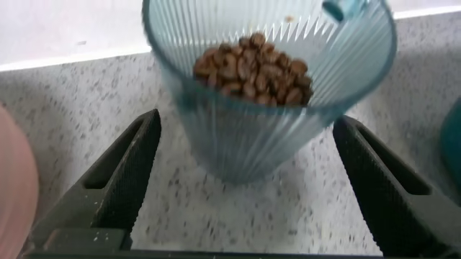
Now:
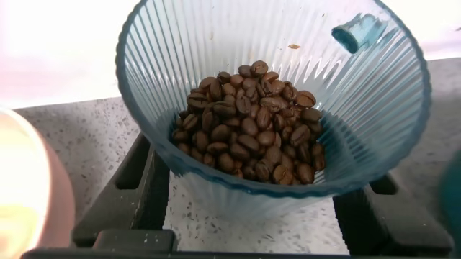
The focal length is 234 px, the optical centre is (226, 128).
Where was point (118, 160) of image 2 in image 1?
[91, 129]
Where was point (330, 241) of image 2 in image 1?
[334, 199]
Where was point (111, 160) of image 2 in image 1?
[83, 129]
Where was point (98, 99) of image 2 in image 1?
[64, 64]
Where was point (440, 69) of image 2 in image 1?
[431, 25]
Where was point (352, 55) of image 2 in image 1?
moved
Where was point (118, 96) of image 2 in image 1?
[88, 59]
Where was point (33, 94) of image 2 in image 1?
out of view
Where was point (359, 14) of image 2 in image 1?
out of view
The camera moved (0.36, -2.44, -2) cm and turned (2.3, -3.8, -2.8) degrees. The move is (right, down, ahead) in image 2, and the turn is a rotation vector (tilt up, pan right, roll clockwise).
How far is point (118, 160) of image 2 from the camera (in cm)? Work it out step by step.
In image 1: (91, 129)
Lens distortion: small
With the camera's turn undone = (91, 129) rotated by (-2.3, 3.8, 2.8) degrees = (111, 132)
Shift in y = 132 - 160 = -28 px
Pixels from centre = 132 - 128 = 4 px
Depth = (focal length * move down - pixels from centre * move ahead) / shift = (234 * (-2.44) - 4 * (-2)) / (-28) = (-570.96 - (-8)) / (-28) = -562.96 / (-28) = 20.1 cm
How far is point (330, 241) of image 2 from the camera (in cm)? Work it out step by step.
In image 1: (334, 199)
Lens distortion: small
With the camera's turn undone = (334, 199) rotated by (-2.3, 3.8, 2.8) degrees = (351, 218)
Shift in y = 218 - 241 = -23 px
Pixels from centre = 218 - 128 = 90 px
Depth = (focal length * move down - pixels from centre * move ahead) / shift = (234 * (-2.44) - 90 * (-2)) / (-23) = (-570.96 - (-180)) / (-23) = -390.96 / (-23) = 17.0 cm
